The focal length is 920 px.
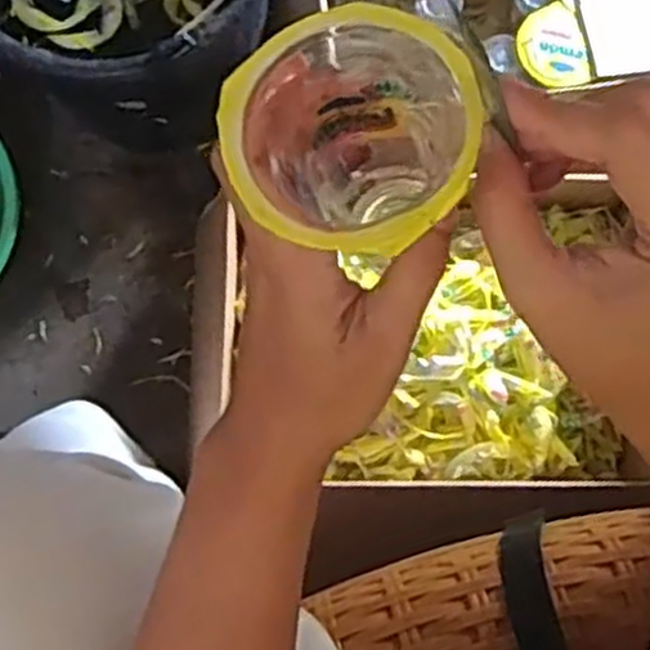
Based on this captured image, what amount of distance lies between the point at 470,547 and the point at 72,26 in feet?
1.700

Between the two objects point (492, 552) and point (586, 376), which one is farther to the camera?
point (492, 552)

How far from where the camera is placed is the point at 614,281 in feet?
0.819

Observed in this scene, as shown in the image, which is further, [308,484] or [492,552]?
[492,552]

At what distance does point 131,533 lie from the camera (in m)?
0.376

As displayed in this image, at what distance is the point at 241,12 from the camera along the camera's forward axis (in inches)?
25.60

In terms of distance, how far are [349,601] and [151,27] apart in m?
0.490

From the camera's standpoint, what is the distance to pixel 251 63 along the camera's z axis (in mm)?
275

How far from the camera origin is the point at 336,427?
308mm

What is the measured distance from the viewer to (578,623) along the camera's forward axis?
460 mm

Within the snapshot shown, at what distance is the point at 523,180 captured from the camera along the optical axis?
0.261 m

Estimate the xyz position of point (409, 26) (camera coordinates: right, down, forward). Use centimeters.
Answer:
(2.5, -8.6, 26.3)

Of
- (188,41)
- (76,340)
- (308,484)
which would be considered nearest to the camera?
(308,484)

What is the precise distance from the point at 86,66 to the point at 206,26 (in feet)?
0.286

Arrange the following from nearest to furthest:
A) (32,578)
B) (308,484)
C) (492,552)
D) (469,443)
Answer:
1. (308,484)
2. (32,578)
3. (492,552)
4. (469,443)

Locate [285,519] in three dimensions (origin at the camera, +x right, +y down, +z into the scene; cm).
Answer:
(-1.3, 6.6, 31.8)

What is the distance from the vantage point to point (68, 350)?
82.3 centimetres

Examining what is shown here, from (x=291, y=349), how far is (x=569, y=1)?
0.581 metres

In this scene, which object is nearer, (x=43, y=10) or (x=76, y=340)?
(x=43, y=10)

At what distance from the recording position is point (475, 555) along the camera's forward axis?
1.656 feet

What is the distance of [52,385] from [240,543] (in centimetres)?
54.6

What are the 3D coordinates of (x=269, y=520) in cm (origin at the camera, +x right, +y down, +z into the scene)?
(-1.9, 6.6, 31.7)

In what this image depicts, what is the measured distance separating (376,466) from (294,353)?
1.501 feet
